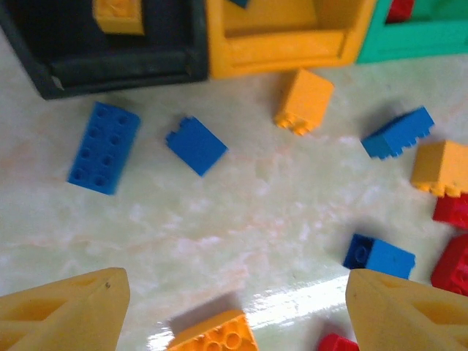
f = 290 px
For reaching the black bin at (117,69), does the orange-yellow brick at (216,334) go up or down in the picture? Up
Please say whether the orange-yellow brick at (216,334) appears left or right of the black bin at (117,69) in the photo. Right
